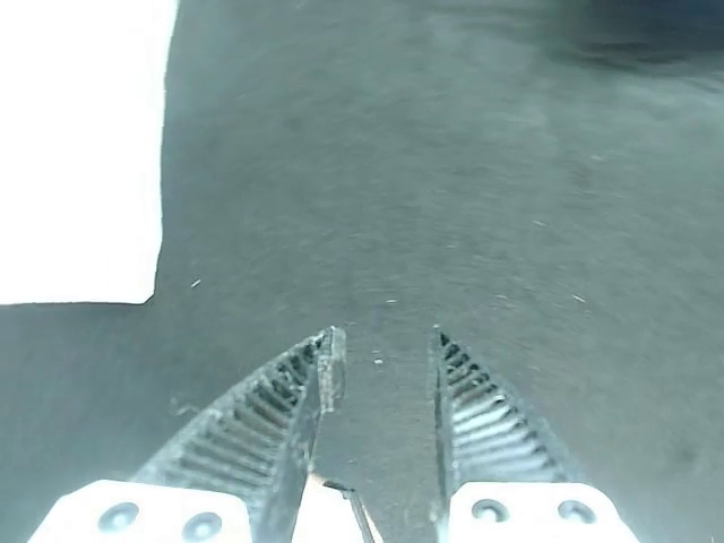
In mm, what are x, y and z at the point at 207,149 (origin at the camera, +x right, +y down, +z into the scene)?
(-62, -48, 216)

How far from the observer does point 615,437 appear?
23.8 centimetres

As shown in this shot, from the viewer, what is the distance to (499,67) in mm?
222

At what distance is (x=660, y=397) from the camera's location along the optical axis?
239 millimetres

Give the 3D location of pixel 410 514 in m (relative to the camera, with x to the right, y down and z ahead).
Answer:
(0.024, 0.113, 0.233)

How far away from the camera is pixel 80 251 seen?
21.5 centimetres

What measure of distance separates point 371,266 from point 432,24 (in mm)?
106

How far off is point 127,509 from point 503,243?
18.7 cm

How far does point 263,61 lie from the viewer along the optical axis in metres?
0.215

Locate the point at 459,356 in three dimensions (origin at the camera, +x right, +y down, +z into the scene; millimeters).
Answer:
(24, 21, 119)

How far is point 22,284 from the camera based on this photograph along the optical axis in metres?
0.214

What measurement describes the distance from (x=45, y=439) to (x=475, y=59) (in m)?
0.245

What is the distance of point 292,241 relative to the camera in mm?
221

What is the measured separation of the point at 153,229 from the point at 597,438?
0.219 meters

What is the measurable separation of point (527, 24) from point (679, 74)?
0.238 ft

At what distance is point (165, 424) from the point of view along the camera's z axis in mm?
223

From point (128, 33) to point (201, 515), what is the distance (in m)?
0.200

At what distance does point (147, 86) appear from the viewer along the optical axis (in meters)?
0.212
